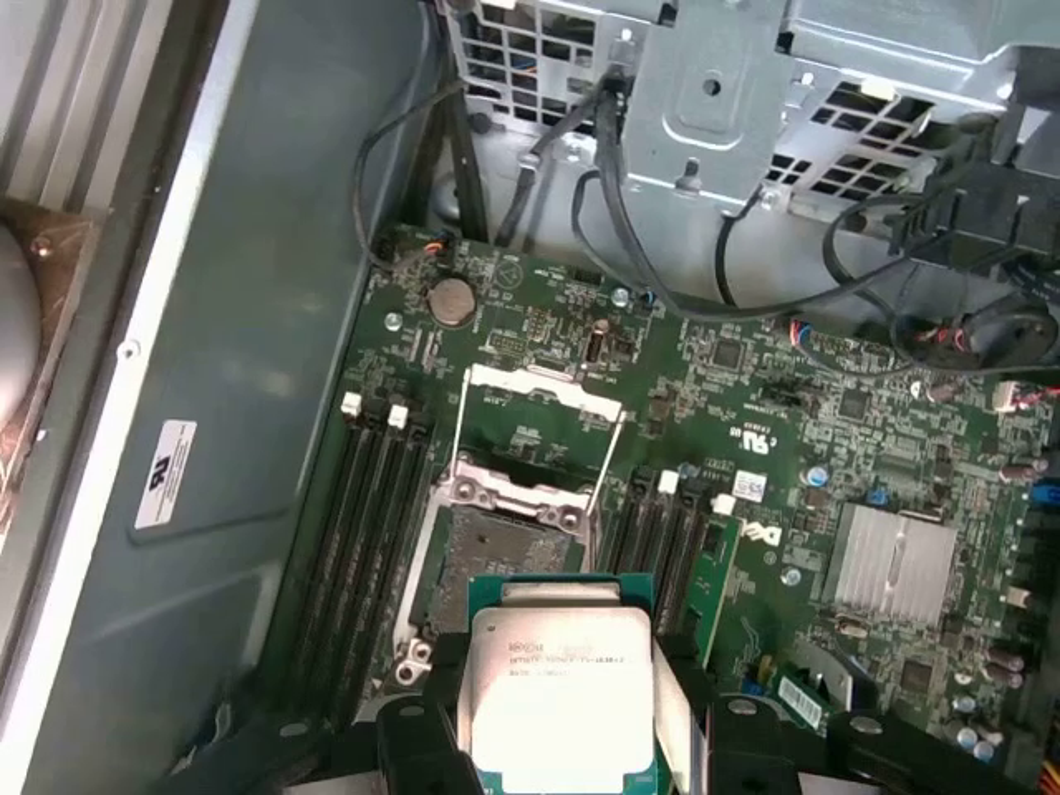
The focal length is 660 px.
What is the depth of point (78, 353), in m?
0.141
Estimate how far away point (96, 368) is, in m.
0.142
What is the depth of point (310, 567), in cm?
28.2
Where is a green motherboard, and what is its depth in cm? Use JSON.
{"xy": [759, 471], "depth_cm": 28.3}
